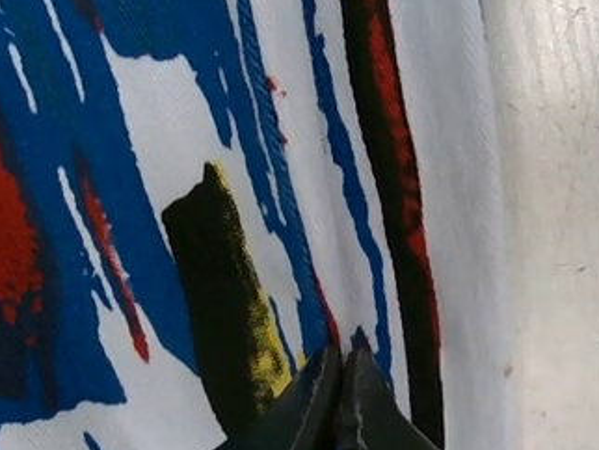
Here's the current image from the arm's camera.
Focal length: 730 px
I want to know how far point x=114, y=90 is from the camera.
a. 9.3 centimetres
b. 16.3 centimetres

b

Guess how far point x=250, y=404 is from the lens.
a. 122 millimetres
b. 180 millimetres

b

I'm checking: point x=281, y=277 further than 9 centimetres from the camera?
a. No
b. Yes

b

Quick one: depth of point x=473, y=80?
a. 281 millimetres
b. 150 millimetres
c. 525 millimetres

b

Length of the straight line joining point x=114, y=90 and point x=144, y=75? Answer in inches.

0.3 inches

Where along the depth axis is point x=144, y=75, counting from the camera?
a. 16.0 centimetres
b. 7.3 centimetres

a

